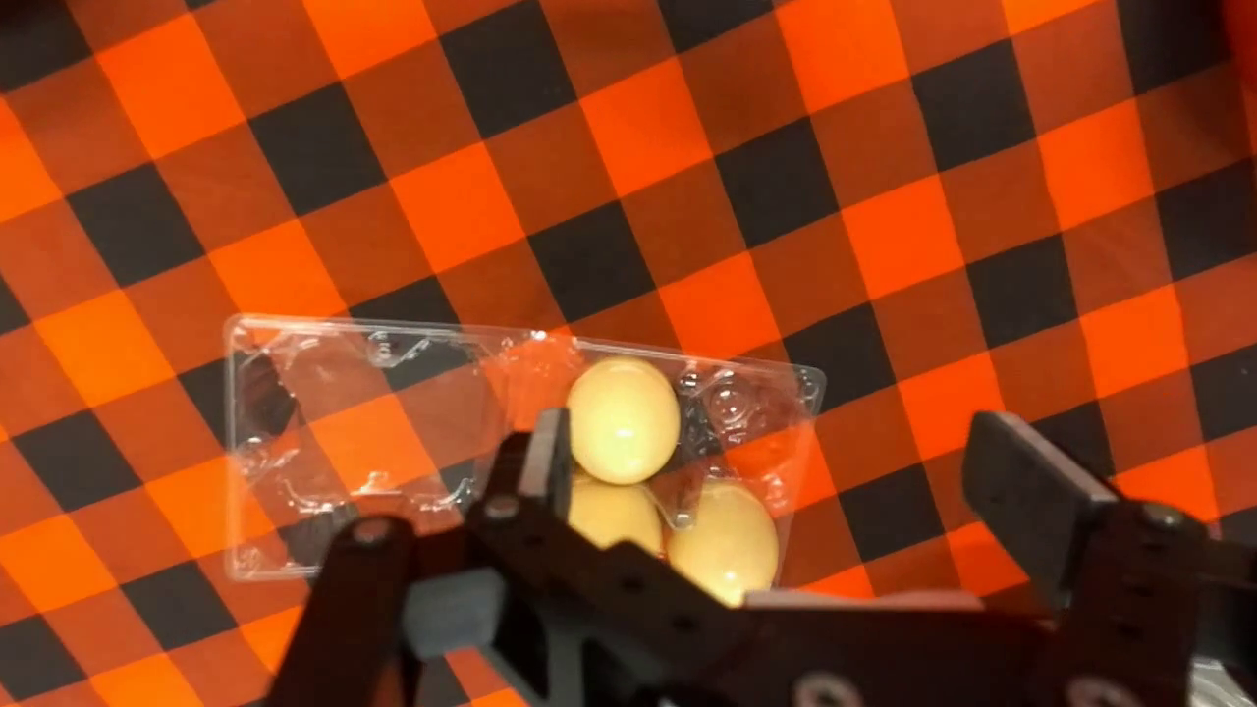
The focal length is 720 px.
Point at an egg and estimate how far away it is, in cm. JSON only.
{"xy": [622, 399], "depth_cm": 25.9}
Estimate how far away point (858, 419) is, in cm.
31.6
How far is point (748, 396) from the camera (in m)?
0.310
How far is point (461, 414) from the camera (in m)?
0.310
